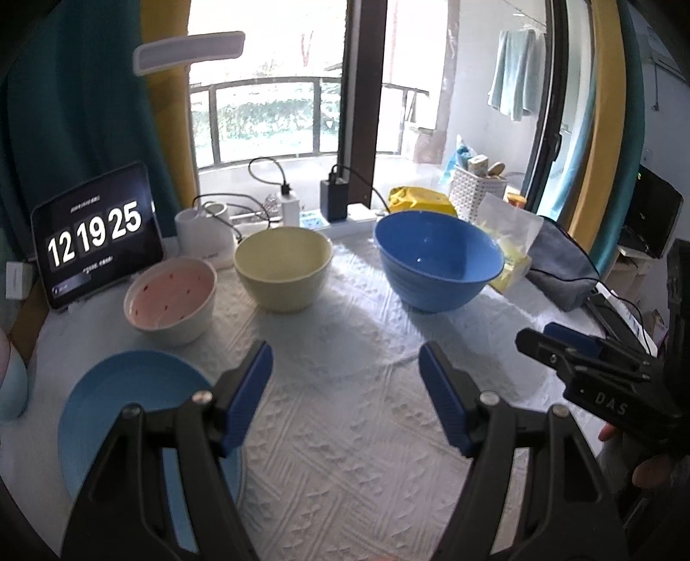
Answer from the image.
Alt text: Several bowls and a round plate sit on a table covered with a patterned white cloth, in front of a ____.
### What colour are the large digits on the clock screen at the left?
The large digits are white.

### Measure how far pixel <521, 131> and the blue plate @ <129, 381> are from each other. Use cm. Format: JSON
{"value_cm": 240.4}

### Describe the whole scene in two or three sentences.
A table with a textured white cloth holds three bowls, a round blue plate and a screen showing the time, with plugs and cables along the back. Dark gripper fingers reach in from the bottom, and another black gripper is visible at the right. Behind the table, a window framed by teal and yellow curtains looks out on a railing and greenery.

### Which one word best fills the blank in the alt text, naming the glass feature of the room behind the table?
Window

